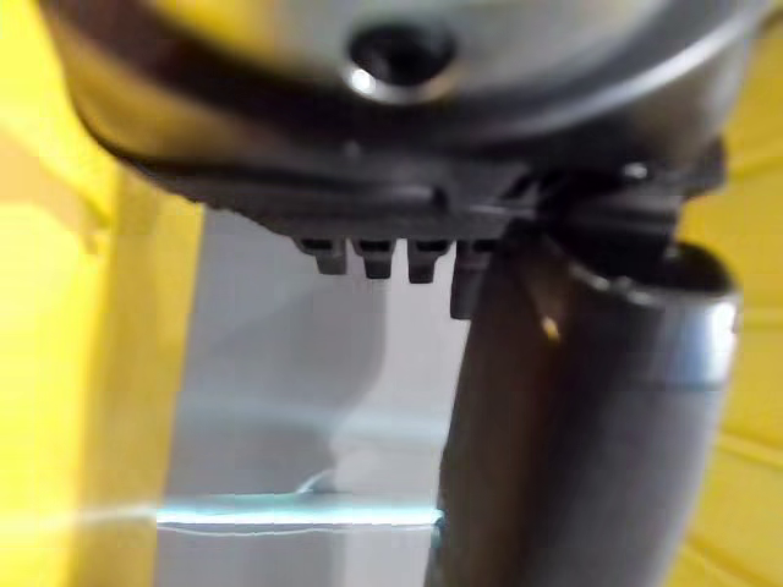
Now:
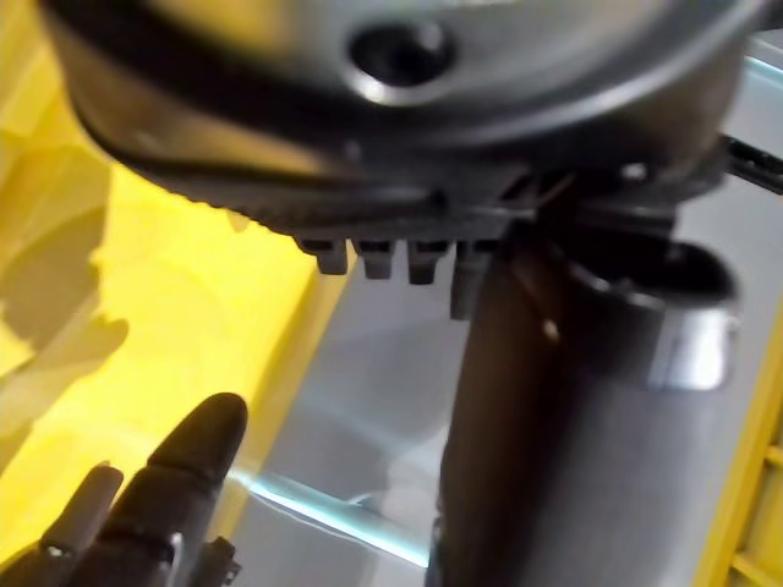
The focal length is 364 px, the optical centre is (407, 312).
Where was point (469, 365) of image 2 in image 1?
on the gripper
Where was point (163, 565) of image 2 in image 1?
out of view
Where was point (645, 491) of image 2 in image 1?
moved
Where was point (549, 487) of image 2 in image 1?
on the gripper
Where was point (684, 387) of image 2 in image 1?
moved
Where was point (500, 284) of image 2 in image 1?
on the gripper
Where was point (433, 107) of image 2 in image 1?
moved
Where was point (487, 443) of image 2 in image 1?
on the gripper
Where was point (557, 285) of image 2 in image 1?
on the gripper
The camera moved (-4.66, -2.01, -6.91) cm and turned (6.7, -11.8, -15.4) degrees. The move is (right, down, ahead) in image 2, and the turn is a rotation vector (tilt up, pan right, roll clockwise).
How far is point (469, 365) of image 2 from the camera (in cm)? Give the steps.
Same point in image 1: it moves with the camera, so can't triangulate
Depth ≈ 6.3 cm
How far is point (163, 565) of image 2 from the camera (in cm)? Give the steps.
Same point in image 1: out of view, so can't triangulate
Depth ≈ 8.5 cm
